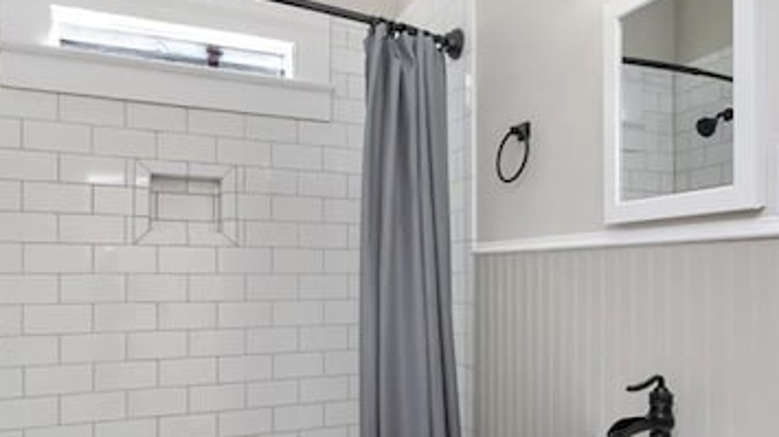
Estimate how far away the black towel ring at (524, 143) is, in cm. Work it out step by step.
Edge pixels: (522, 121), (505, 184)
Physical span: about 19.4 cm
Span in pixels = sqrt((522 - 505)^2 + (184 - 121)^2) = 65 px
Focal length: about 600 px
Distance = focal length * physical span / span in pixels = 600 * 19.4 / 65 = 179.1 cm
